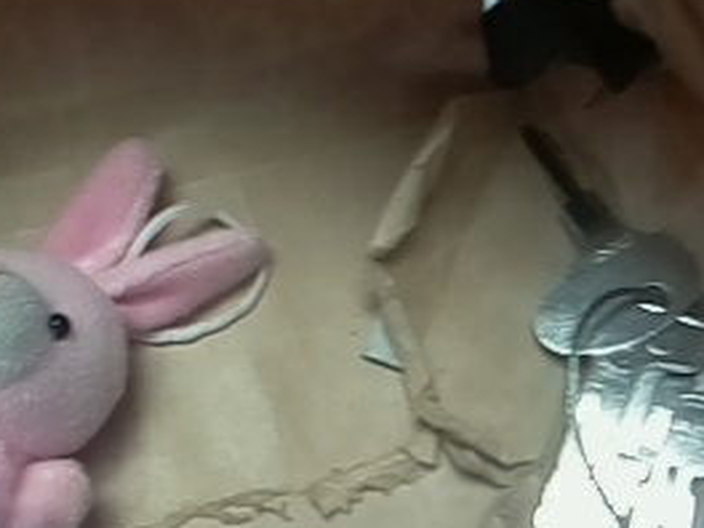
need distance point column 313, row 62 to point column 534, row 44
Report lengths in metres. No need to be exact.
~0.04 metres

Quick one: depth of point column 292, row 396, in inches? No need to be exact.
~6 inches

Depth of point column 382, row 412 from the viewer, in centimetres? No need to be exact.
~16 centimetres

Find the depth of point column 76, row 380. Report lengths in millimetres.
~128 millimetres

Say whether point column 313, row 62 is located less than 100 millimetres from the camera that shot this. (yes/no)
no

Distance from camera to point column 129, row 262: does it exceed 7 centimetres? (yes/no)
yes

